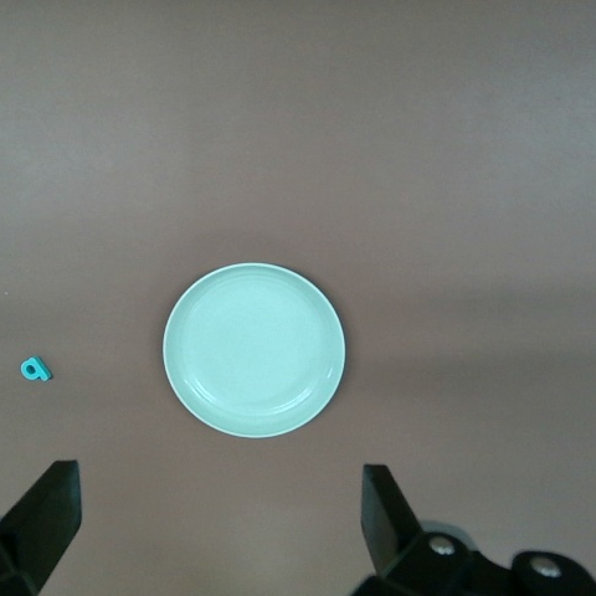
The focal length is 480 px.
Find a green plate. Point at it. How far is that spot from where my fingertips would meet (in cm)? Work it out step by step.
Where the fingertips would meet: pixel (225, 474), depth: about 16.4 cm
Green plate: pixel (255, 349), depth: about 54.3 cm
Ahead = object depth - fingertip depth = 54.3 - 16.4 = 37.9 cm
Right of the fingertips: about 0.8 cm
Down from the fingertips: about -0.4 cm
Straight-line distance = sqrt(ahead^2 + right^2 + down^2) = sqrt(37.9^2 + 0.8^2 + (-0.4)^2) = 37.9 cm
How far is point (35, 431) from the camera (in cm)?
58.6
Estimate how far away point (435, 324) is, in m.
0.528
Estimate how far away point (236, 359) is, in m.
0.546
